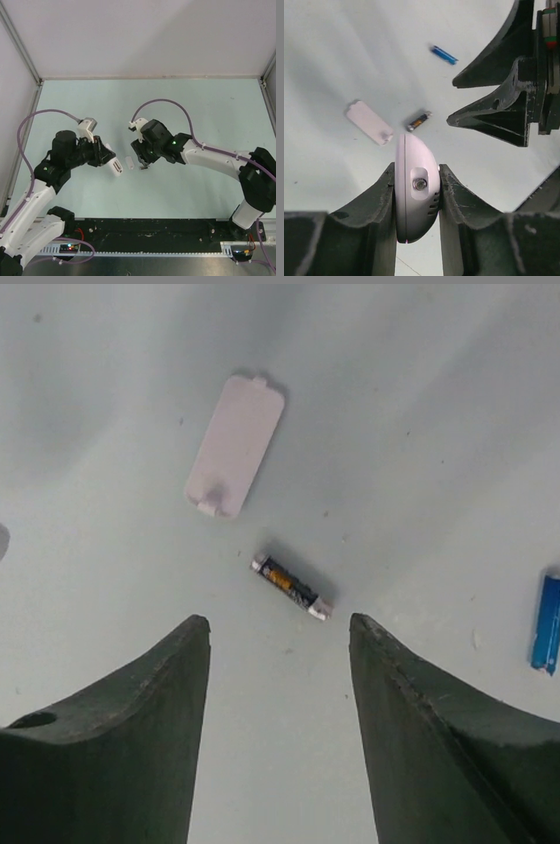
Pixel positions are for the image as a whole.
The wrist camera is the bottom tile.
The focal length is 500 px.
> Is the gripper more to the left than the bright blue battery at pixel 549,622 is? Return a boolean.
true
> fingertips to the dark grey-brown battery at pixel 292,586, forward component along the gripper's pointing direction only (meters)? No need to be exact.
0.05 meters
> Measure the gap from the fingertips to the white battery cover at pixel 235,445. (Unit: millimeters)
105 millimeters
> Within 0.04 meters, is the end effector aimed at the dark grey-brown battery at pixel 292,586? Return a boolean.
false
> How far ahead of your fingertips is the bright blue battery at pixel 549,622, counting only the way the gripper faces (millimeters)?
38 millimeters
